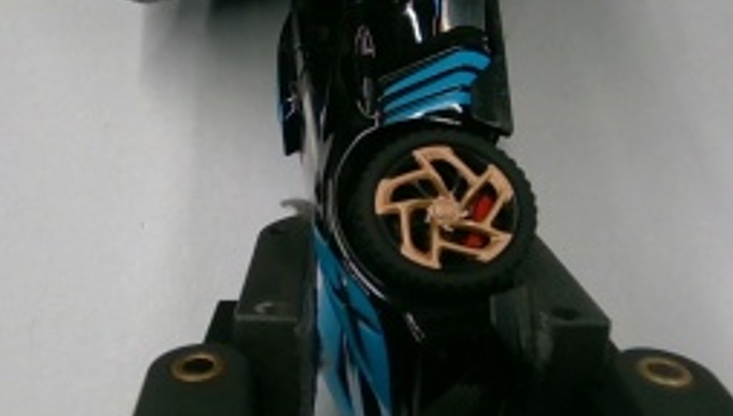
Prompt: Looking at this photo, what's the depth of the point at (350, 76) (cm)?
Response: The point at (350, 76) lies at roughly 8.2 cm from the camera.

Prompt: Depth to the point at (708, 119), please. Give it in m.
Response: From the viewpoint of this photo, the point at (708, 119) is 0.163 m away.

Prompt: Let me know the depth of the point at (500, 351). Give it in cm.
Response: Along the camera's viewing axis, the point at (500, 351) is 7.5 cm out.

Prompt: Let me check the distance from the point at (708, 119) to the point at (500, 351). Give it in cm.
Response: The Euclidean distance from the point at (708, 119) to the point at (500, 351) measures 11.9 cm.

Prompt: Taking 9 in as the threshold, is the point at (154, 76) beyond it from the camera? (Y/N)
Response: N

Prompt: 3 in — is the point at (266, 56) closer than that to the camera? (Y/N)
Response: N

